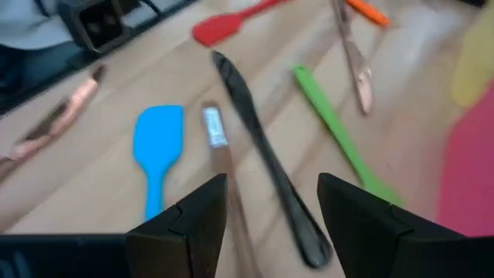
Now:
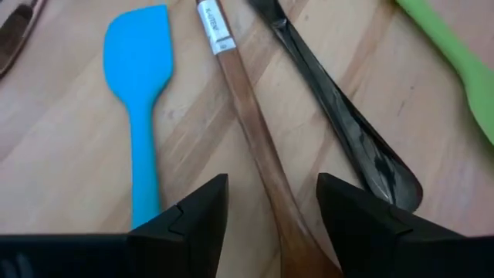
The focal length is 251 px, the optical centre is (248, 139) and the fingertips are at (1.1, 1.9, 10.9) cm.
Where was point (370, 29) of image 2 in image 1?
[313, 144]
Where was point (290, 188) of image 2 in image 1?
[251, 244]
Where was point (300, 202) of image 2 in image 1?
[256, 255]
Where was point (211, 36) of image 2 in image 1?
[211, 133]
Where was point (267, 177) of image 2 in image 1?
[237, 234]
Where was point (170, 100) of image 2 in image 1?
[177, 172]
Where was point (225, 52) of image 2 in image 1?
[218, 146]
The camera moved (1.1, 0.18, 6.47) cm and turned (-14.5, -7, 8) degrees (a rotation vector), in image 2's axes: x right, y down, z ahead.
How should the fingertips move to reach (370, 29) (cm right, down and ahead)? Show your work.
Same point in image 1: (313, 144)
Lens distortion: small
With the camera's turn undone = (313, 144) rotated by (14.5, 7, -8) degrees = (345, 66)
Parallax in y = 66 − 29 = 37 px
Pixels from centre = 66 − 139 = -73 px
Depth = (focal length × move down − pixels from centre × move ahead) ÷ parallax = (251 × 0.18 − (-73) × 6.47) ÷ 37 = (45.18 − (-472.31)) ÷ 37 = 517.49 ÷ 37 = 14.0 cm
Right of the camera = (x − centre x) × depth ÷ focal length = (370 − 248) × 14.0 ÷ 251 = 6.8 cm
Down from the camera = (y − centre y) × depth ÷ focal length = (29 − 139) × 14.0 ÷ 251 = -6.1 cm
From the fingertips = (right, down, depth) − fingertips = (6.8, -6.1, 14.0) − (1.1, 1.9, 10.9) = (5.7, -8.0, 3.1) cm
Between the fingers? no
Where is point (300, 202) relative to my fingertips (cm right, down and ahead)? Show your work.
Same point in image 1: (256, 255)
Lens distortion: small
With the camera's turn undone = (256, 255) rotated by (14.5, 7, -8) degrees = (296, 182)
Parallax in y = 182 − 202 = -20 px
Pixels from centre = 182 − 139 = 43 px
Depth = (focal length × move down − pixels from centre × move ahead) ÷ parallax = (251 × 0.18 − 43 × 6.47) ÷ (-20) = (45.18 − 278.21) ÷ (-20) = -233.03 ÷ (-20) = 11.7 cm
Right of the camera = (x − centre x) × depth ÷ focal length = (300 − 248) × 11.7 ÷ 251 = 2.4 cm
Down from the camera = (y − centre y) × depth ÷ focal length = (202 − 139) × 11.7 ÷ 251 = 2.9 cm
From the fingertips = (right, down, depth) − fingertips = (2.4, 2.9, 11.7) − (1.1, 1.9, 10.9) = (1.3, 1.0, 0.8) cm
Between the fingers? maybe
